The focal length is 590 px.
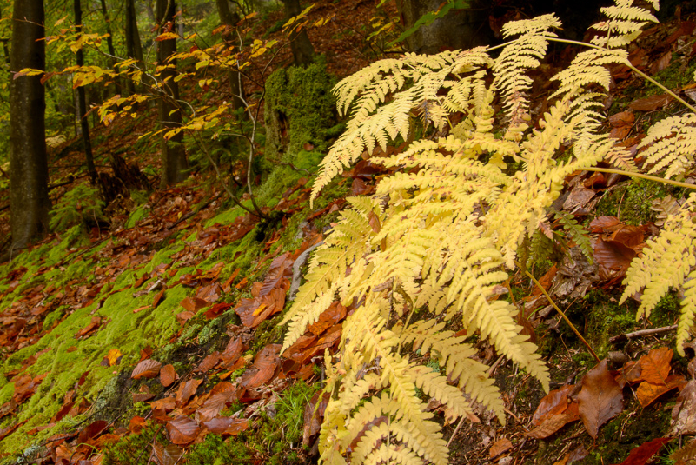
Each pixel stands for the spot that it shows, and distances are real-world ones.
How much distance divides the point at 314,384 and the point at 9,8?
11.0 m

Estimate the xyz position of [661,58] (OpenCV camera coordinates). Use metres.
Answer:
(1.51, -0.85, 3.00)

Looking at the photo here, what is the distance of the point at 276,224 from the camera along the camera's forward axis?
3.88 meters

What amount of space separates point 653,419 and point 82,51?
12.1 meters

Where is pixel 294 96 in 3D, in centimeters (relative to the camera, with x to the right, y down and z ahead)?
(-46, -114, 488)

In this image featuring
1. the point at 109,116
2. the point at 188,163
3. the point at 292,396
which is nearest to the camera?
the point at 292,396

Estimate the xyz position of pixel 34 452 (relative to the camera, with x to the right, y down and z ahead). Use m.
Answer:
(-1.61, 1.12, 2.94)

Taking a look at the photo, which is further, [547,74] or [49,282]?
[49,282]

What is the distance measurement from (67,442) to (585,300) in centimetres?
245

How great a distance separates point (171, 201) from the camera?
20.8ft

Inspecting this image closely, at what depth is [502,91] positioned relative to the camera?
1.53m

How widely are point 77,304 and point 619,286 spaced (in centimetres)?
421

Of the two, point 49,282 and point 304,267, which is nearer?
point 304,267

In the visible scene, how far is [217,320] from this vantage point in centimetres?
322

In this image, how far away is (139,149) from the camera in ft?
34.0

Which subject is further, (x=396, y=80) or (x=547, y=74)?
(x=547, y=74)

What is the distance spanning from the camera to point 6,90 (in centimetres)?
1065

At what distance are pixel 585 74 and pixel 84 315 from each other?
403cm

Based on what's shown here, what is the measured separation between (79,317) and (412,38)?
315 centimetres

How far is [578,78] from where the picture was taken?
1.43m

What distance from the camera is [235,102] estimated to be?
9250mm

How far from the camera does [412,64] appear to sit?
5.66 feet

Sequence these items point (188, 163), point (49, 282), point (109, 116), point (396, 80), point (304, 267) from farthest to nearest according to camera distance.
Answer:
point (188, 163), point (49, 282), point (109, 116), point (304, 267), point (396, 80)
